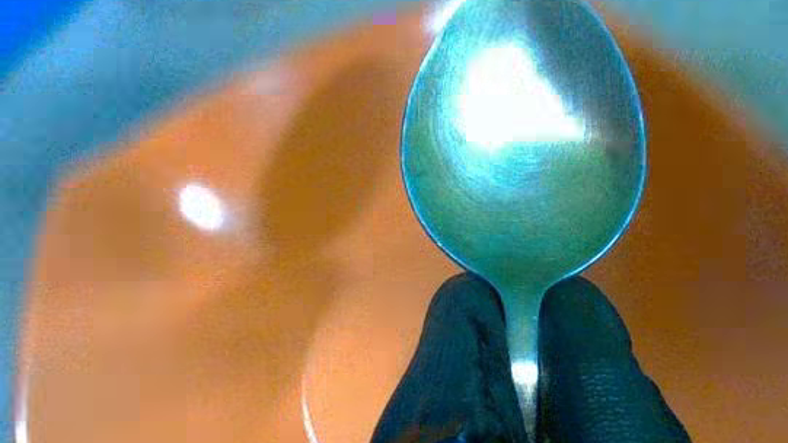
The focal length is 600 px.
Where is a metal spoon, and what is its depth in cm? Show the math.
Pixel: (522, 126)
Edge pixels: (400, 152), (612, 243)
Size in the image = sqrt((612 - 400)^2 + (243 - 152)^2) = 231 px
Real size: about 4.7 cm
Depth = focal length * real size / size in the image = 600 * 4.7 / 231 = 12.2 cm
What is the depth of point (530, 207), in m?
0.115
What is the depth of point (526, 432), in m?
0.071
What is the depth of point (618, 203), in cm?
11.4
